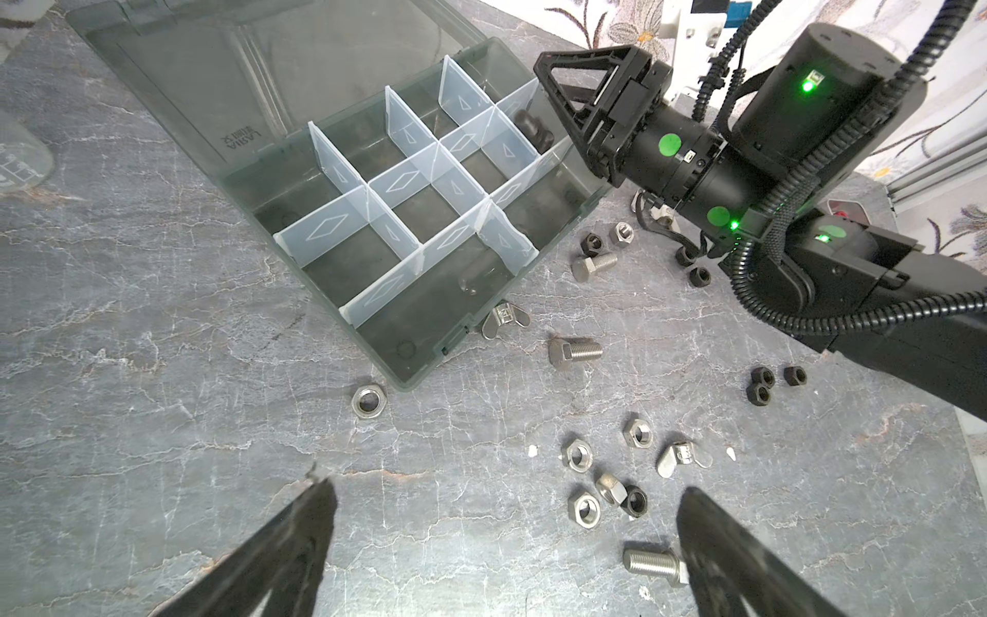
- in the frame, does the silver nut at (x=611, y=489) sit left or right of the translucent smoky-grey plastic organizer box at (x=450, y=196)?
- right
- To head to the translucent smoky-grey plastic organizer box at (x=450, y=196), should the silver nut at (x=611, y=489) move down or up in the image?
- up
